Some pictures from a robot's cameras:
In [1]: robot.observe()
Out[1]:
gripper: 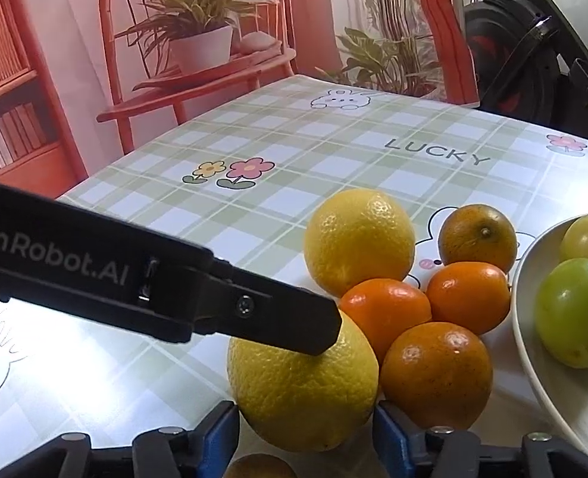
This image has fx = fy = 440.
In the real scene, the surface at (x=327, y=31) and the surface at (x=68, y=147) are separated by 24.6 in, point to point.
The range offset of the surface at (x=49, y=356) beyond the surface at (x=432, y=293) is 1.5 in.
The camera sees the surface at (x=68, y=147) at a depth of 31.6 in.
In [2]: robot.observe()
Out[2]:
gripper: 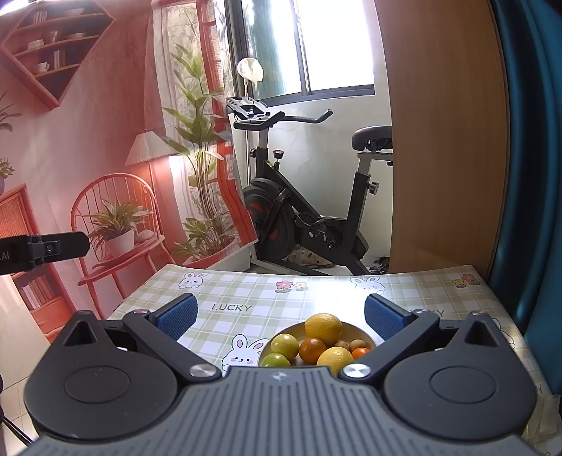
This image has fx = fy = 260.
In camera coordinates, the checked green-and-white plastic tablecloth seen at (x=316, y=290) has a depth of 22.5 in.
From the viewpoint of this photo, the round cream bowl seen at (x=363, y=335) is 15.6 in away.
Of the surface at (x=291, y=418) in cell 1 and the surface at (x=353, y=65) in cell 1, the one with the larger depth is the surface at (x=353, y=65) in cell 1.
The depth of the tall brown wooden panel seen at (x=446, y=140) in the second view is 19.5 in.
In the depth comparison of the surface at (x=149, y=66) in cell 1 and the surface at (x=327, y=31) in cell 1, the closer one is the surface at (x=149, y=66) in cell 1.
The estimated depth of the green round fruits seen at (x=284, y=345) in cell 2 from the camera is 15.1 in.
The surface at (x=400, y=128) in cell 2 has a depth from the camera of 22.2 in.
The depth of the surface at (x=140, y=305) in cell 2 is 22.7 in.
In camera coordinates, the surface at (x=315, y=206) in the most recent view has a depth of 61.7 in.
